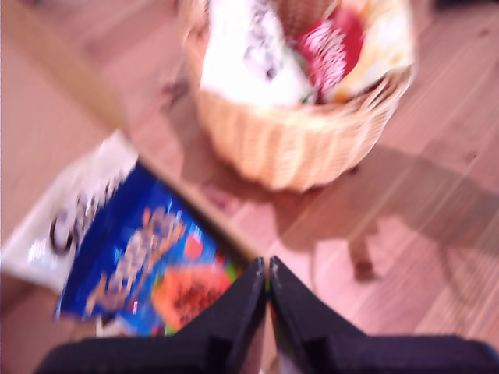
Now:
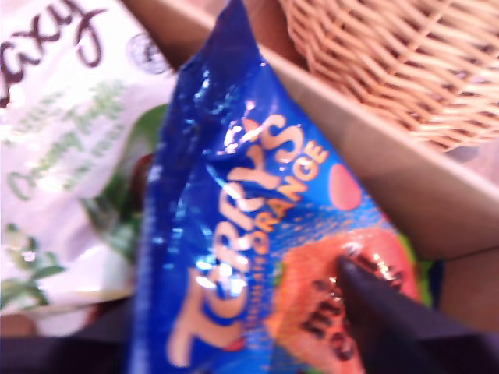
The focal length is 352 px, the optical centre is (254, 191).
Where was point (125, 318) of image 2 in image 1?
on the gripper
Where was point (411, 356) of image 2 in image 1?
on the gripper
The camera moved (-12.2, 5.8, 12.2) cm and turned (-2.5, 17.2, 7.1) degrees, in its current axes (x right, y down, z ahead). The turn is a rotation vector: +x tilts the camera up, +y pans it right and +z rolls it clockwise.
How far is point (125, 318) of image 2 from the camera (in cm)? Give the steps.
In image 1: it moves with the camera, so can't triangulate
Depth ~ 8.8 cm
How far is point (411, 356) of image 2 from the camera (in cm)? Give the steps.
In image 1: it moves with the camera, so can't triangulate
Depth ~ 8.1 cm
